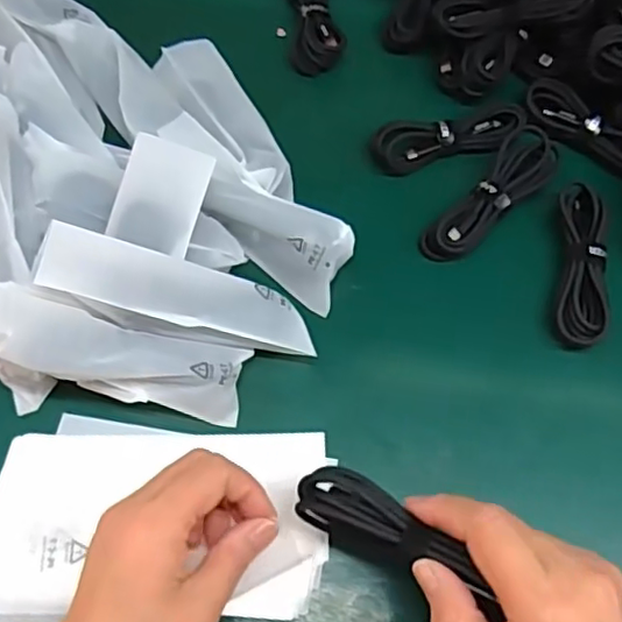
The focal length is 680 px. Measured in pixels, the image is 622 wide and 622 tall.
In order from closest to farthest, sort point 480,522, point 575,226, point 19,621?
point 480,522 < point 19,621 < point 575,226

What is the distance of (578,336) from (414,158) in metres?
0.160

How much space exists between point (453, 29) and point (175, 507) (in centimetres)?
38.0

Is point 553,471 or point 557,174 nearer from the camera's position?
point 553,471

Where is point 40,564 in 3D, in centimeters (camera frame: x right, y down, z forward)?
(-13.9, 13.0, 35.7)

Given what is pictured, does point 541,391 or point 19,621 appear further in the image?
point 541,391

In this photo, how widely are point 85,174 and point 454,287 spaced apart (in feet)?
0.792

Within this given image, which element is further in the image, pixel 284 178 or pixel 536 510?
pixel 284 178

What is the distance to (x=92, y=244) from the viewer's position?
0.358 metres

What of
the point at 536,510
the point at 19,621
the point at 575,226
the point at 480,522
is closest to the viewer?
the point at 480,522

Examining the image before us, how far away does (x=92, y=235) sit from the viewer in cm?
35.8

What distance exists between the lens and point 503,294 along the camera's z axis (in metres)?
0.440

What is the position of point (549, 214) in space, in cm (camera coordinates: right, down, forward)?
(16.0, -6.4, 45.7)

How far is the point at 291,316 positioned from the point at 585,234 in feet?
0.657

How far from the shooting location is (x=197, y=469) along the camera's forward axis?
0.322m

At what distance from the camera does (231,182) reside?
0.429 metres

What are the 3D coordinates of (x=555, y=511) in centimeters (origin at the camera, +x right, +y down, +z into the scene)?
(13.7, 11.2, 38.8)

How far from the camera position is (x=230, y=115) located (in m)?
0.462

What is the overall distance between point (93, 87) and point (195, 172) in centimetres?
15.4

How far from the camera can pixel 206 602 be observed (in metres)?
0.299

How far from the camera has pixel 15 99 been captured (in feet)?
1.412

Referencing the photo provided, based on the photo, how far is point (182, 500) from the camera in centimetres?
30.4
